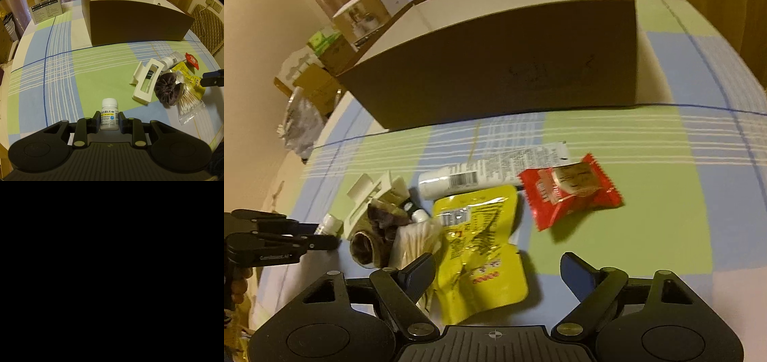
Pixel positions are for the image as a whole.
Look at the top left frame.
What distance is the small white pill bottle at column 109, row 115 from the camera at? 12.9 cm.
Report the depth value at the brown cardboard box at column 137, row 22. 19.5 cm.
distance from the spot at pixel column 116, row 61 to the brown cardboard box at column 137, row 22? 10.6 cm.
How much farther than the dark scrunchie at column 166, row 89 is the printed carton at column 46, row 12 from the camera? 9.4 cm.
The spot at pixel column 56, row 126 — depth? 8.0 cm.
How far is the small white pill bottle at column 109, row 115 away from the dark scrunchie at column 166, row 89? 11.8 cm.
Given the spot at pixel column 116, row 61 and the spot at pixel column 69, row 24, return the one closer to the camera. The spot at pixel column 116, row 61.
